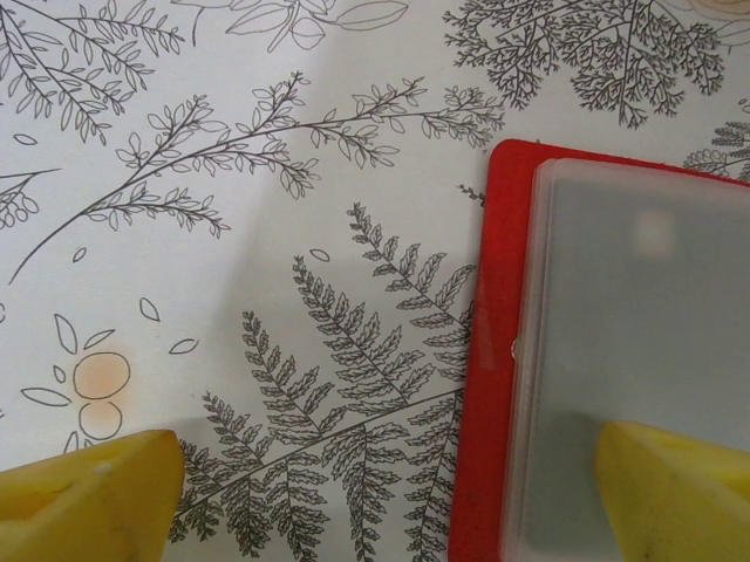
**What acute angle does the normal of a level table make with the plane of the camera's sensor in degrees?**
around 79 deg

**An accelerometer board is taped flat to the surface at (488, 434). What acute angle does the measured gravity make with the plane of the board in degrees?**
around 80 deg

